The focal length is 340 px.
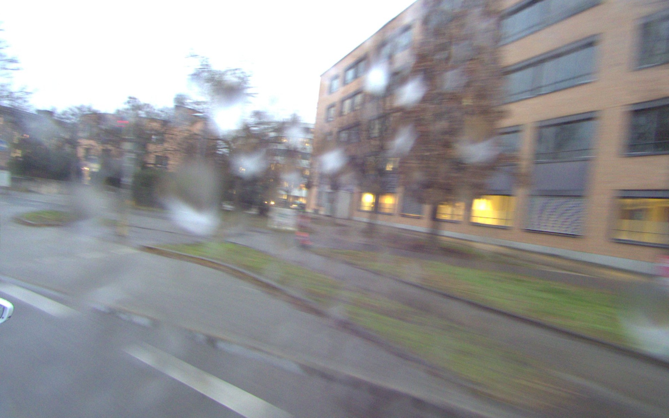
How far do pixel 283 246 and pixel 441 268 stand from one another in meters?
4.96

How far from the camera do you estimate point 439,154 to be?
39.8 ft

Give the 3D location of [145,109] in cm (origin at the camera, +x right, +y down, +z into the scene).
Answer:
(-1172, -644, 2116)

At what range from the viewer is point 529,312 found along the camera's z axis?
5.89 m

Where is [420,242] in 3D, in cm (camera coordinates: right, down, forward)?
(402, 110, 1636)

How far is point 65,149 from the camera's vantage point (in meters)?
24.8

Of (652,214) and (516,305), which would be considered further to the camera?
(652,214)

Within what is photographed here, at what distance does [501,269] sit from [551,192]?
8.55 m

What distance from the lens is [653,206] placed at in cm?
1793

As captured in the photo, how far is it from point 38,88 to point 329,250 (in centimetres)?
1503

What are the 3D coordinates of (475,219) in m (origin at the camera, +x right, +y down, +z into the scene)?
(8.97, 0.08, 22.11)

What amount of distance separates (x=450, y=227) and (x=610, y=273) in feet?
36.0

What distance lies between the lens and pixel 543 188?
699 inches

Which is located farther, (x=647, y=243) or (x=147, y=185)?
(x=147, y=185)

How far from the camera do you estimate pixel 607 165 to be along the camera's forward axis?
1509cm

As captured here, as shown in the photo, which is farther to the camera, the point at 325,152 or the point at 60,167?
the point at 60,167

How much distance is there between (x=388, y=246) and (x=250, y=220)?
8.79 meters

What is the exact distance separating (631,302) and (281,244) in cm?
945

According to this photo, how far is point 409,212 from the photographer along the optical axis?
2752 centimetres

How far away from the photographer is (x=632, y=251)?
14030 mm

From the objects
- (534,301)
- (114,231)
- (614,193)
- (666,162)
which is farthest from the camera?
(614,193)

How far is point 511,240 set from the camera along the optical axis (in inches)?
749

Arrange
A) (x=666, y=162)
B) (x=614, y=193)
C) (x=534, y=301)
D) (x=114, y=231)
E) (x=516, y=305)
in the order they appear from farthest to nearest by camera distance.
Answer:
(x=614, y=193) → (x=666, y=162) → (x=114, y=231) → (x=534, y=301) → (x=516, y=305)
